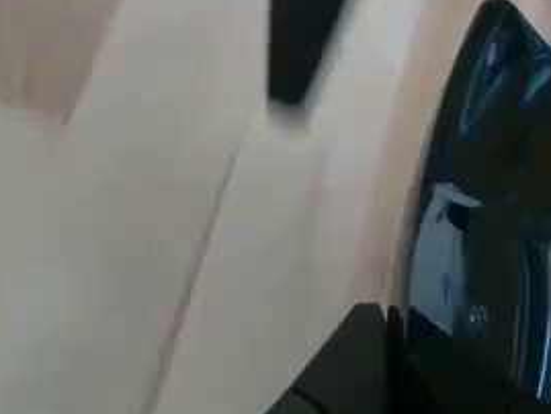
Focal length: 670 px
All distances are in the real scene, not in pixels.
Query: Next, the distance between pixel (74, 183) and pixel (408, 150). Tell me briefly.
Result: Somewhere around 10.0 centimetres.
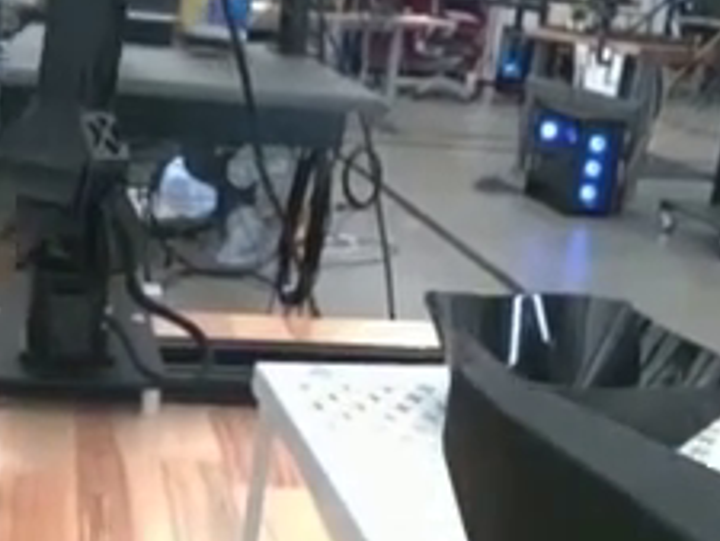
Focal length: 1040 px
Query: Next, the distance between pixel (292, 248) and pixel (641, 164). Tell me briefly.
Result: Somewhere around 424.6 centimetres.
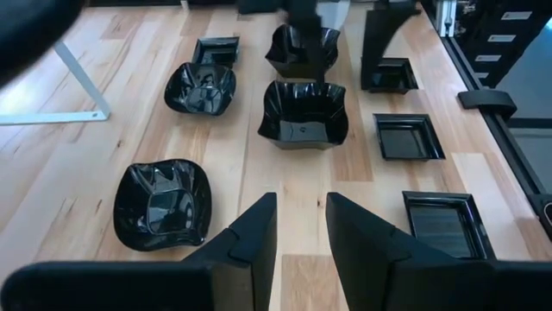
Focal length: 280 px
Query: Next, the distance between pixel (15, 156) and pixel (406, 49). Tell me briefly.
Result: Somewhere around 52.0 centimetres.
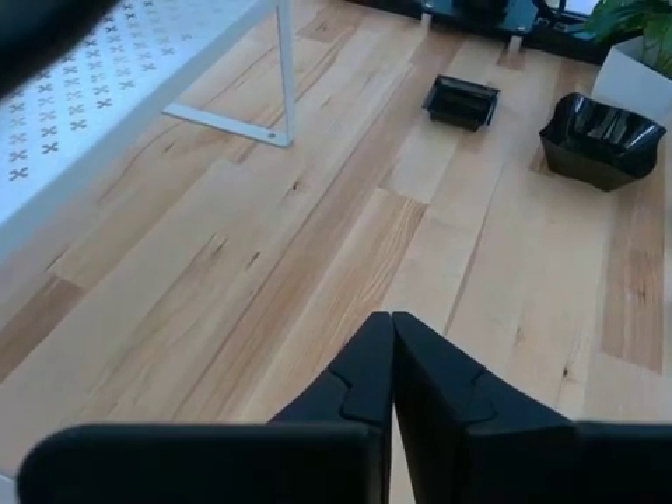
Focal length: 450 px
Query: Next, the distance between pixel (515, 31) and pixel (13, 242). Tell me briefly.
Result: Somewhere around 52.3 centimetres.
